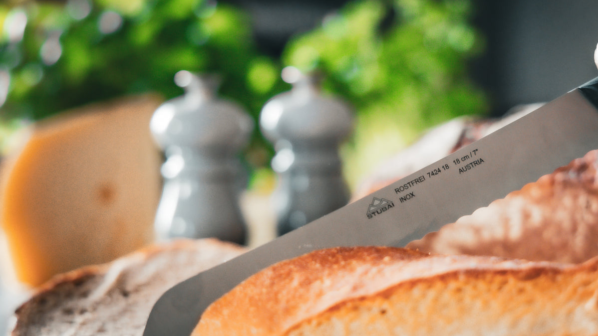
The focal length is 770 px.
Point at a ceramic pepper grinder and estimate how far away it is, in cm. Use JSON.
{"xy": [200, 163], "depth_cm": 41.8}
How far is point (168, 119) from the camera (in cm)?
41.0
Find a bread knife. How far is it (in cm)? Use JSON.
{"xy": [422, 195], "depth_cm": 27.0}
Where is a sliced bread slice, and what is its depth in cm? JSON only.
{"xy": [103, 314], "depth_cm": 32.6}
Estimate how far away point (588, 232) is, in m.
0.315
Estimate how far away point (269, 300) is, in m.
0.252
